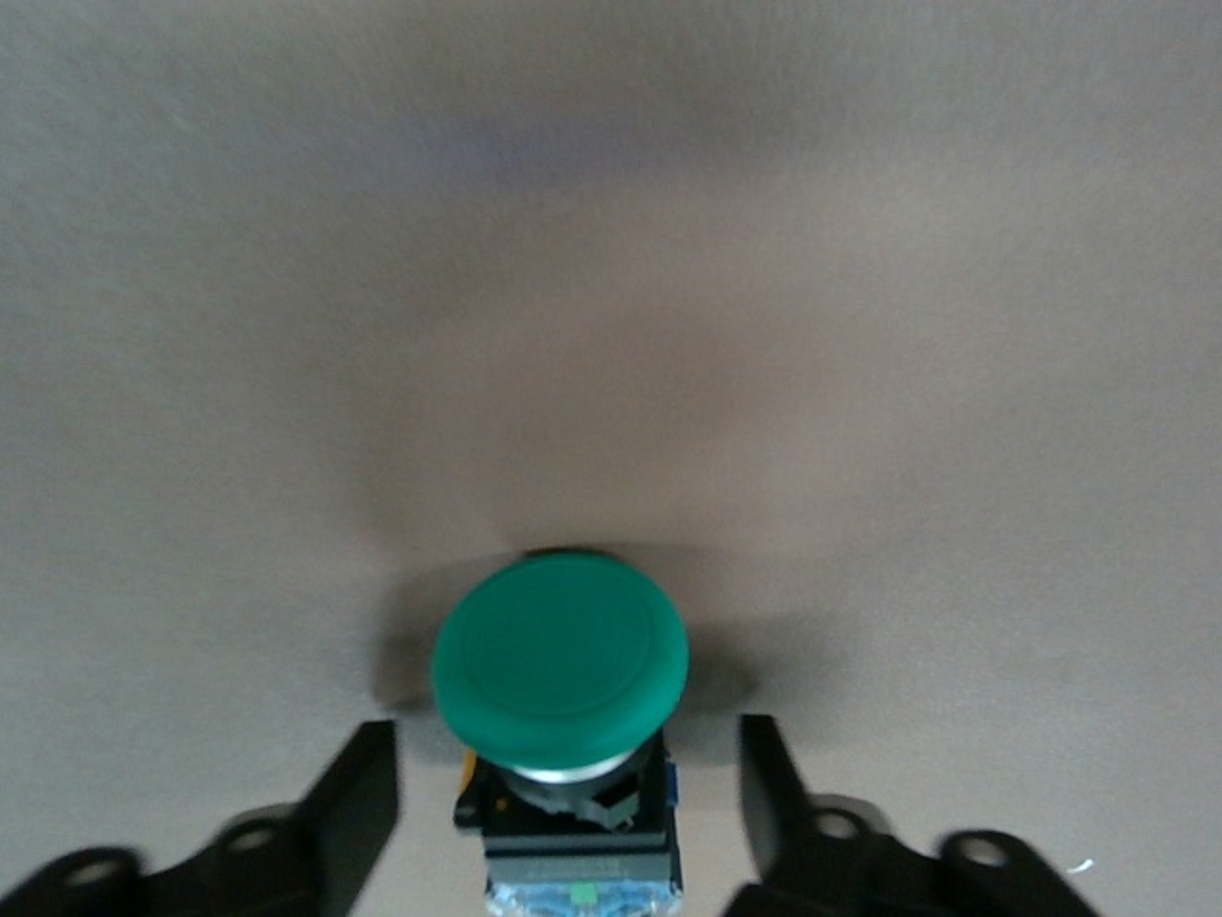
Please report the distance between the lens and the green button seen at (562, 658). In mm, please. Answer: About 110 mm.
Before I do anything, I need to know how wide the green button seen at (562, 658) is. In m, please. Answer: About 0.038 m.
